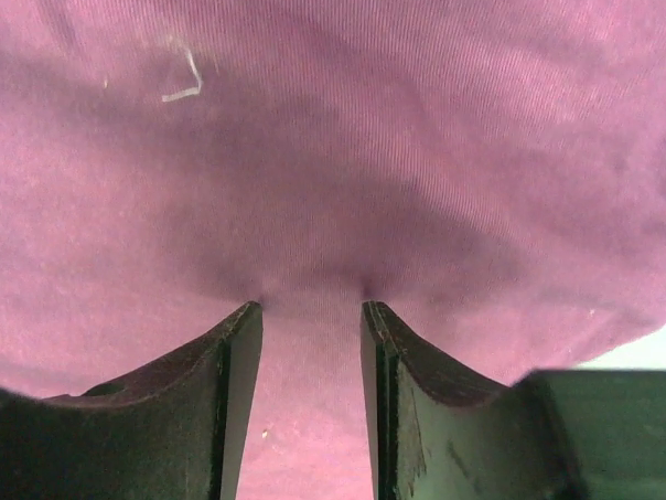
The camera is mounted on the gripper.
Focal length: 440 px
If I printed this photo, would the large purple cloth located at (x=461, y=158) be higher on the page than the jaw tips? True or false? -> true
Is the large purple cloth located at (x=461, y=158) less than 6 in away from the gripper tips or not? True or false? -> true
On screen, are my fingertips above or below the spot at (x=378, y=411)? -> above
